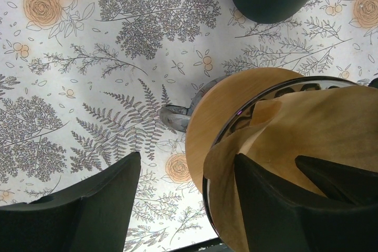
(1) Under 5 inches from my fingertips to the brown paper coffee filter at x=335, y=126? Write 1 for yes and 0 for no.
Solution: 1
